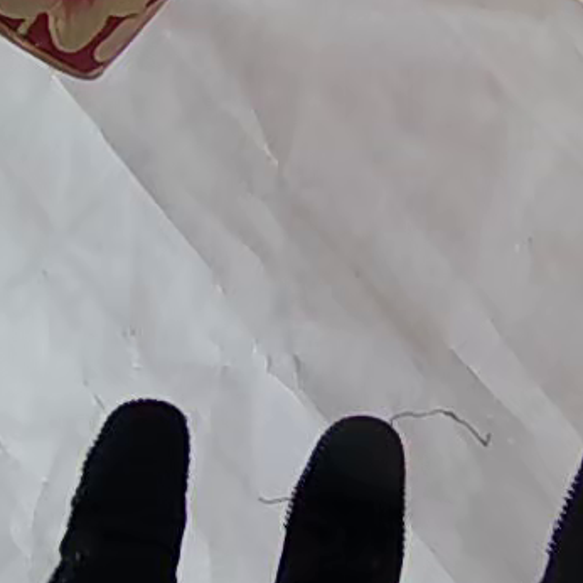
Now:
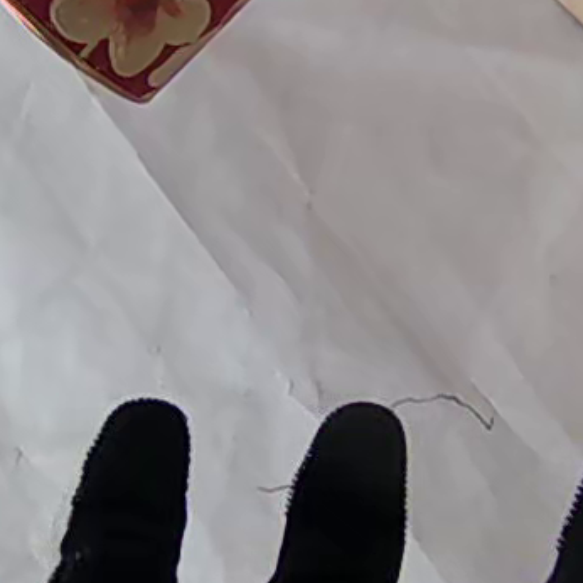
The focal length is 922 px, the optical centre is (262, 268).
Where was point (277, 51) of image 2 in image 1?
[237, 19]
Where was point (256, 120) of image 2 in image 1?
[221, 90]
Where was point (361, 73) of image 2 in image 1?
[327, 37]
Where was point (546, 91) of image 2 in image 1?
[518, 48]
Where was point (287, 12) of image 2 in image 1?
out of view
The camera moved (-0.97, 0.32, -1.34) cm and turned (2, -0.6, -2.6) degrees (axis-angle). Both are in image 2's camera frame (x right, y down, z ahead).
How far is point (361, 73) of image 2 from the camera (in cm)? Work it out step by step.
Match in image 1: (327, 37)
Lens distortion: small
Corrected for the turn = (327, 37) rotated by (-2, 0.6, 2.6) degrees = (346, 74)
Disparity in x = 346 - 361 = -15 px
Pixels from centre = 346 - 262 = 84 px
Depth = (focal length · move right - pixels from centre · move ahead) / disparity = (922 · (-0.97) - 84 · (-1.34)) / (-15) = (-894.34 - (-112.56)) / (-15) = -781.78 / (-15) = 52.1 cm
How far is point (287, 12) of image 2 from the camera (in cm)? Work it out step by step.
Match in image 1: out of view, so can't triangulate
Depth ≈ 53.1 cm
